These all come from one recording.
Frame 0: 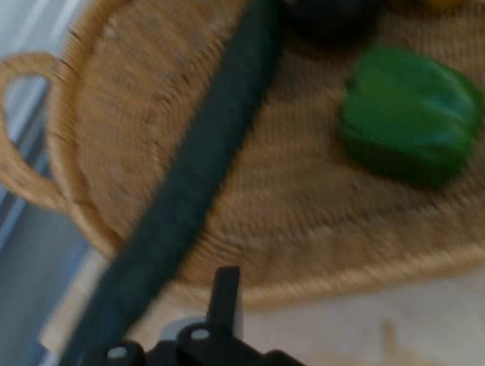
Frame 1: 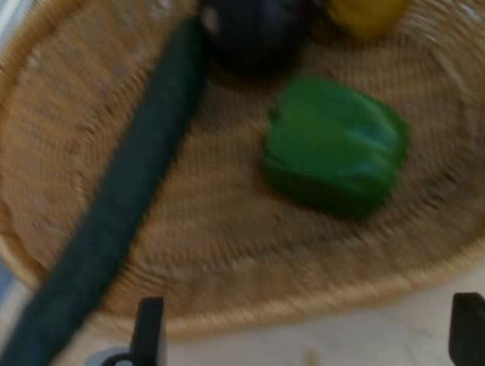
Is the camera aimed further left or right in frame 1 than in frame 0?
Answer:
right
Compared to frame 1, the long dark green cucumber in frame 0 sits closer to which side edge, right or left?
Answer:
right
